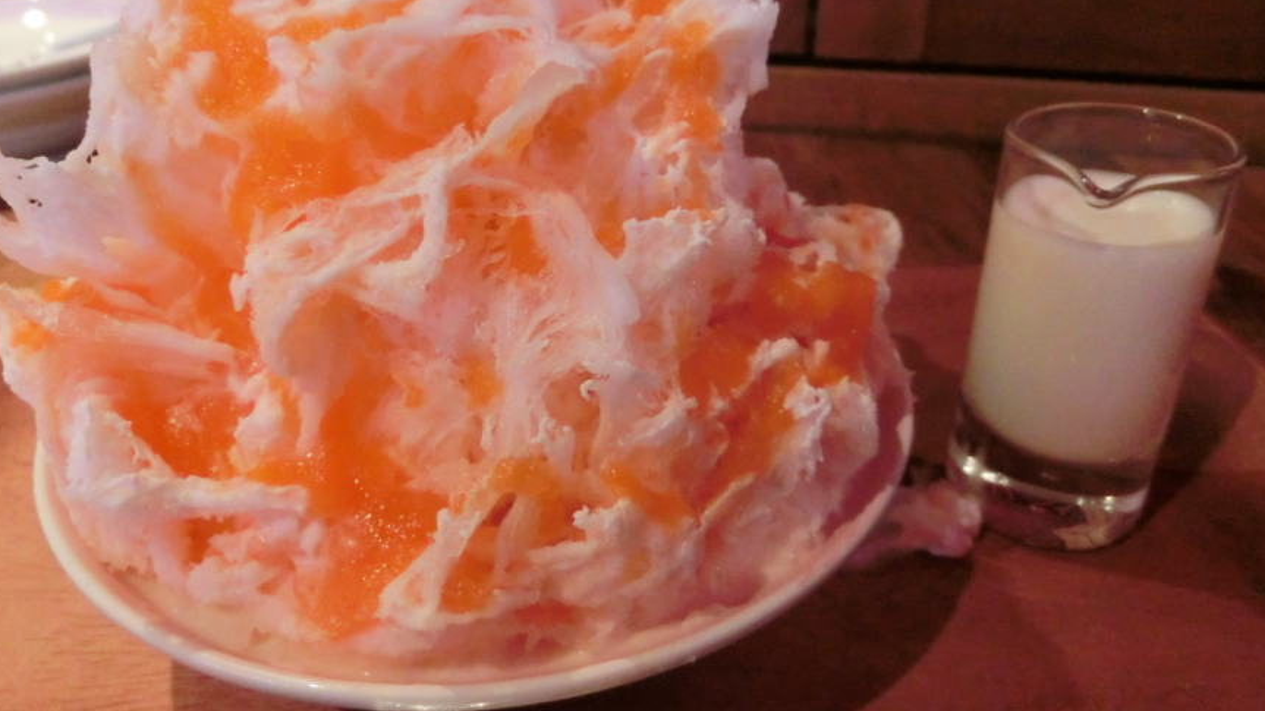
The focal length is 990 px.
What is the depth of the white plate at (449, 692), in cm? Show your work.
Endpoints: (30, 492), (914, 446)
True size ≈ 20.3 cm
Size in pixels = sqrt((914 - 30)^2 + (492 - 446)^2) = 885 px
Depth = focal length * true size / size in pixels = 990 * 20.3 / 885 = 22.7 cm
